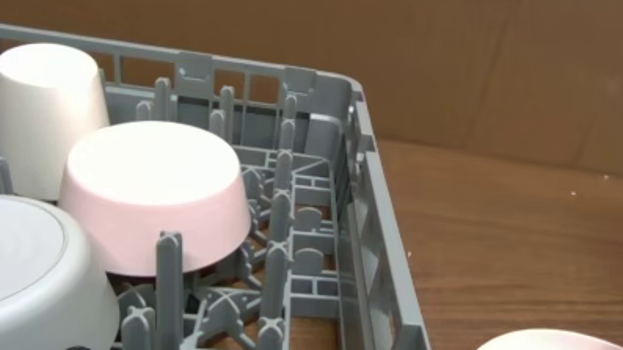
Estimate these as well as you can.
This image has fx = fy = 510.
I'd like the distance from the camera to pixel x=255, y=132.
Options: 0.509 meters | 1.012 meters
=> 0.509 meters
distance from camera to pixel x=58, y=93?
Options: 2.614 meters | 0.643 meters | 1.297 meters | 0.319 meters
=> 0.319 meters
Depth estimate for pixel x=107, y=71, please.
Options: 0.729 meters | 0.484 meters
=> 0.484 meters
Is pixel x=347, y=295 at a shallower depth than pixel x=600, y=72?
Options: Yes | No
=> Yes
